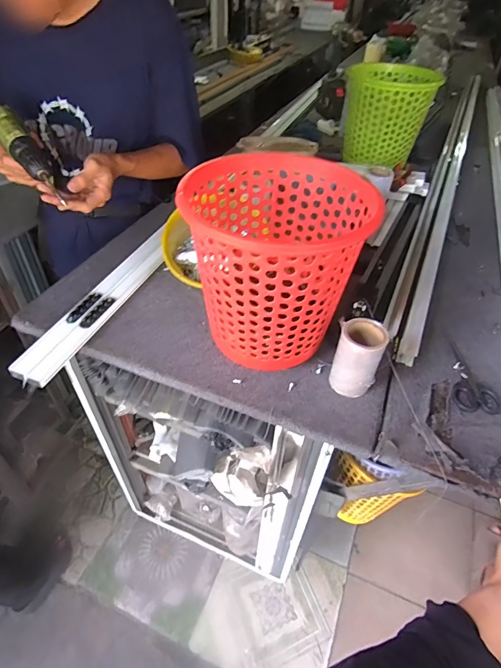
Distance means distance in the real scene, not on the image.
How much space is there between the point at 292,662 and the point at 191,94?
1493 mm

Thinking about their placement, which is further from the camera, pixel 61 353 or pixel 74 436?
pixel 74 436

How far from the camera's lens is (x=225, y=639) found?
3.799ft

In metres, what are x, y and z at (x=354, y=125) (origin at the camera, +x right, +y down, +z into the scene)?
(0.282, -0.566, 1.044)

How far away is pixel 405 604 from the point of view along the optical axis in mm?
1226

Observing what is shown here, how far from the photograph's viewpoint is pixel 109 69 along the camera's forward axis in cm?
72.7

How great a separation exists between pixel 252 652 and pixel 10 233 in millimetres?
1436

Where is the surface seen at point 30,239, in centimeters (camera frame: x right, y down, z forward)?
(-69.1, -29.7, 121.0)

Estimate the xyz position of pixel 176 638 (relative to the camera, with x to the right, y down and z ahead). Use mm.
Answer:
(-225, 920, 1167)

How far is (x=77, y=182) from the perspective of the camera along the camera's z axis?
64.4 cm

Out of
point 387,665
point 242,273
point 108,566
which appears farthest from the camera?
point 108,566

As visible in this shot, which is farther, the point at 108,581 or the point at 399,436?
the point at 108,581

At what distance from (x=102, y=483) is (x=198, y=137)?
50.72 inches

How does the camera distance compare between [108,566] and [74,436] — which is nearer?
[108,566]

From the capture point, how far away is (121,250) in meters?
0.80

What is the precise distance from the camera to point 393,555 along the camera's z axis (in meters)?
1.31

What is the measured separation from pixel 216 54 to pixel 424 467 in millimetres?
2698

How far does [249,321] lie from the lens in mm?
501

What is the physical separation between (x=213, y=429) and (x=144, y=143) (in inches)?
24.20

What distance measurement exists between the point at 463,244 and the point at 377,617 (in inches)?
45.43

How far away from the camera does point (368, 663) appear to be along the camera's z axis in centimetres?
31.4

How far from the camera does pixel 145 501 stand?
4.098 ft

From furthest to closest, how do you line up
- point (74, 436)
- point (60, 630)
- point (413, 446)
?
point (74, 436) > point (60, 630) > point (413, 446)
